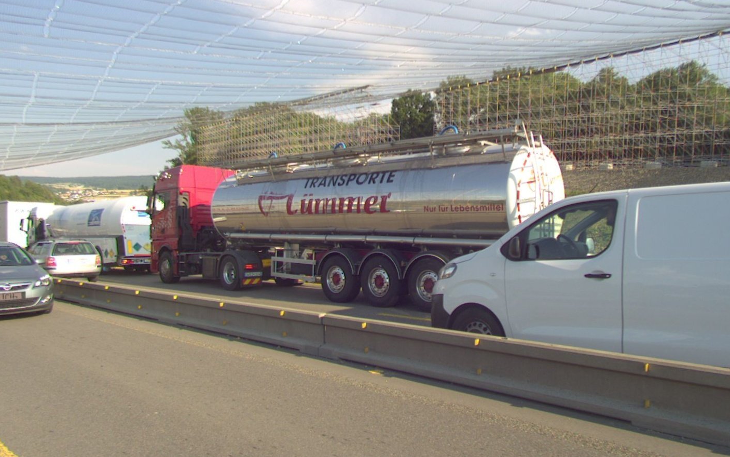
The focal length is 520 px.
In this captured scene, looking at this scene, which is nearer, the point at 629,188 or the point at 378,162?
the point at 629,188

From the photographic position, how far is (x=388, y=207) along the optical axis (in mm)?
10834

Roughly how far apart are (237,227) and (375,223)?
5.65 m

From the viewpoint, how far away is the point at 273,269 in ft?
49.0

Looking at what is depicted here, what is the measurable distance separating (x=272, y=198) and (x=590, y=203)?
984 cm

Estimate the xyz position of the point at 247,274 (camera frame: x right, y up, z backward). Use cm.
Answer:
(-320, -121, -1429)

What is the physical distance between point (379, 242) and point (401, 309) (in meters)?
1.62

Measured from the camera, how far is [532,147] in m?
9.21

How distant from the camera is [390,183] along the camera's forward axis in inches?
423

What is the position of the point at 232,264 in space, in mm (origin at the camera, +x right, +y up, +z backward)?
(-3654, -954, -14510)

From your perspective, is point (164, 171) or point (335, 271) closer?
point (335, 271)

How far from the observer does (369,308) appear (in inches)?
418

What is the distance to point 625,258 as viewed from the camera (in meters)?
4.46

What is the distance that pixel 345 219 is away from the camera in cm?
1178

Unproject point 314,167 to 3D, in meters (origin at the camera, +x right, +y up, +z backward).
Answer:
(-1.29, 1.50, -13.34)

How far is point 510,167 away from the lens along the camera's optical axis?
9.05 metres

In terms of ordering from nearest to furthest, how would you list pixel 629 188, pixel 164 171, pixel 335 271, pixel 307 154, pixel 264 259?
pixel 629 188, pixel 335 271, pixel 307 154, pixel 264 259, pixel 164 171

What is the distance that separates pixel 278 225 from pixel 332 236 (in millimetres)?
2097

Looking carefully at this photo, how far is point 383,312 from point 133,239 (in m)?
14.7

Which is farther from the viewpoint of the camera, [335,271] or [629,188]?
[335,271]

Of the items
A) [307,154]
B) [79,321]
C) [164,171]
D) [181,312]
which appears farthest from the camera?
[164,171]

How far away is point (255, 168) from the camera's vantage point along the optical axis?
14950mm

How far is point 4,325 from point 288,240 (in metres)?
5.87
